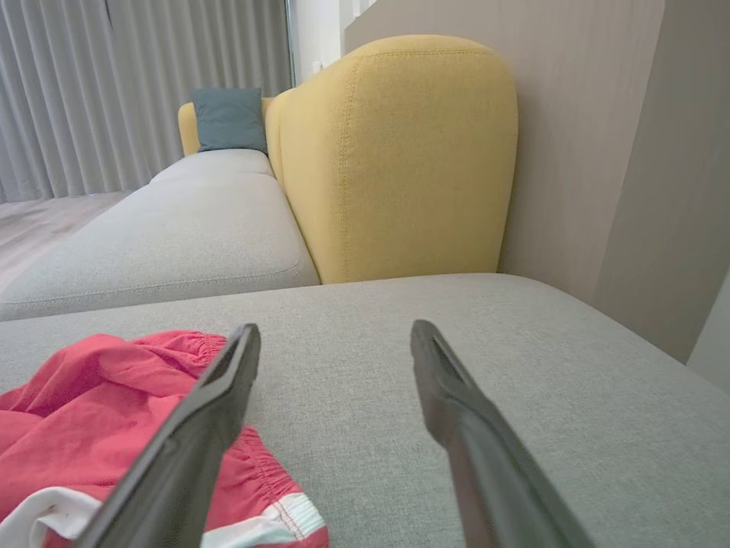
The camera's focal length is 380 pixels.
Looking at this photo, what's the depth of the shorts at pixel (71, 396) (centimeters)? 21.5
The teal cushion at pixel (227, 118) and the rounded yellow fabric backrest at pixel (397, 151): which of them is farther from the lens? teal cushion
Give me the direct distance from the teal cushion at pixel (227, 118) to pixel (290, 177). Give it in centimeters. 169.5
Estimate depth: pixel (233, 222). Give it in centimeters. 82.5
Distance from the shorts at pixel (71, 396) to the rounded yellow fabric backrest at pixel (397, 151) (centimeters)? 49.0
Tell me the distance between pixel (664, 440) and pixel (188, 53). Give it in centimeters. 389.2
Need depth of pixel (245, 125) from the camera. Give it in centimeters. 258.1
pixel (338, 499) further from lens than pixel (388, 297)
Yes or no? no
